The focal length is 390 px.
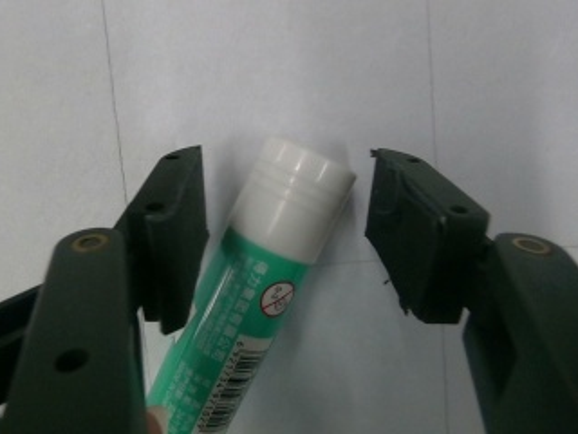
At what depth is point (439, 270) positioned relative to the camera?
76 mm

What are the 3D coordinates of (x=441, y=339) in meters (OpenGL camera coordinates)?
(0.046, -0.037, -0.122)

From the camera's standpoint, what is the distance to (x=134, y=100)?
11.5 cm

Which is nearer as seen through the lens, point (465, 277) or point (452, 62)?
point (465, 277)

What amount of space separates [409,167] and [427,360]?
0.216 ft

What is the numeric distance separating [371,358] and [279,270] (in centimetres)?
5.1

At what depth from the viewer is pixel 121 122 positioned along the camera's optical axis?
116 millimetres

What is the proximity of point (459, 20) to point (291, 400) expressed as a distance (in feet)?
0.405

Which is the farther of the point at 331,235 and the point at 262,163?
the point at 331,235

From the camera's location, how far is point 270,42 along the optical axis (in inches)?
4.46

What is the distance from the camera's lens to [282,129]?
0.116 m

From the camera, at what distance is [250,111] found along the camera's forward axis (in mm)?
115

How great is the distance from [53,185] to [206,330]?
0.070 meters

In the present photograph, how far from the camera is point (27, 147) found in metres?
0.117

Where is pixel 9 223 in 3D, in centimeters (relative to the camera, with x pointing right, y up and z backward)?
(-9.1, -0.2, -12.0)

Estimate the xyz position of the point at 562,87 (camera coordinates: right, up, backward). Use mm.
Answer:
(76, 36, -114)

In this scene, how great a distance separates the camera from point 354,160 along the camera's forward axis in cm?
11.7

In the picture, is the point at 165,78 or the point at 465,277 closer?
the point at 465,277

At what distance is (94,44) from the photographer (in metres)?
0.114

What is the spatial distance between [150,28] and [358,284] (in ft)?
0.325
